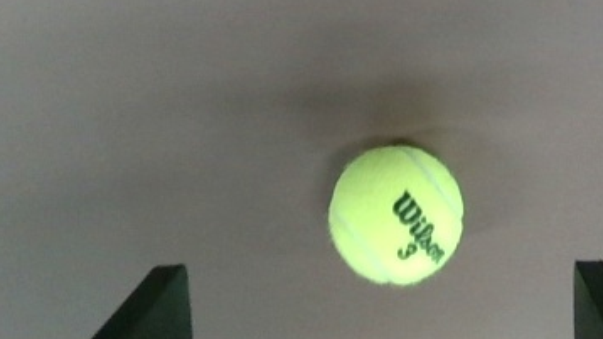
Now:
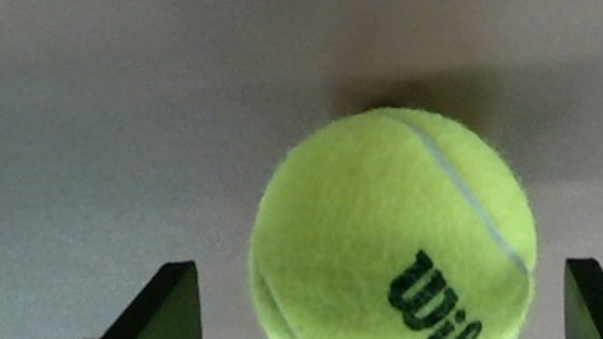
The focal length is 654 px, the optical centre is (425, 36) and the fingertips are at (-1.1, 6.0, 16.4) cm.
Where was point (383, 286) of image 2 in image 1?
[389, 203]
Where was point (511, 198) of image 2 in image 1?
[448, 181]
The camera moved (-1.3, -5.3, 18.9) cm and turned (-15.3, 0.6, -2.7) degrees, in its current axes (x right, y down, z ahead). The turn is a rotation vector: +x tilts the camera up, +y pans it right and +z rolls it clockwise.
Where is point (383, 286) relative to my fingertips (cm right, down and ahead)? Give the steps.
In image 1: (389, 203)
Lens distortion: small
With the camera's turn undone = (389, 203) rotated by (15.3, -0.6, 2.7) degrees = (380, 23)
Shift in y = 23 − 286 = -263 px
Pixels from centre = 23 − 36 = -13 px
Depth = (focal length × move down − pixels from centre × move ahead) ÷ shift = (654 × (-5.3) − (-13) × 18.9) ÷ (-263) = (-3466.2 − (-245.7)) ÷ (-263) = -3220.5 ÷ (-263) = 12.2 cm
Right of the camera = (x − centre x) × depth ÷ focal length = (383 − 425) × 12.2 ÷ 654 = -0.8 cm
Down from the camera = (y − centre y) × depth ÷ focal length = (286 − 36) × 12.2 ÷ 654 = 4.7 cm
Offset = (right, down, depth) − fingertips = (-0.8, 4.7, 12.2) − (-1.1, 6.0, 16.4) = (0.3, -1.3, -4.2) cm
Between the fingers? maybe
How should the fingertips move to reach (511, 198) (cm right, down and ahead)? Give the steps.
In image 1: (448, 181)
Lens distortion: small
With the camera's turn undone = (448, 181) rotated by (15.3, -0.6, 2.7) degrees = (438, 5)
Shift in y = 5 − 198 = -193 px
Pixels from centre = 5 − 36 = -31 px
Depth = (focal length × move down − pixels from centre × move ahead) ÷ shift = (654 × (-5.3) − (-31) × 18.9) ÷ (-193) = (-3466.2 − (-585.9)) ÷ (-193) = -2880.3 ÷ (-193) = 14.9 cm
Right of the camera = (x − centre x) × depth ÷ focal length = (511 − 425) × 14.9 ÷ 654 = 2.0 cm
Down from the camera = (y − centre y) × depth ÷ focal length = (198 − 36) × 14.9 ÷ 654 = 3.7 cm
Offset = (right, down, depth) − fingertips = (2.0, 3.7, 14.9) − (-1.1, 6.0, 16.4) = (3.1, -2.3, -1.5) cm
Between the fingers? no
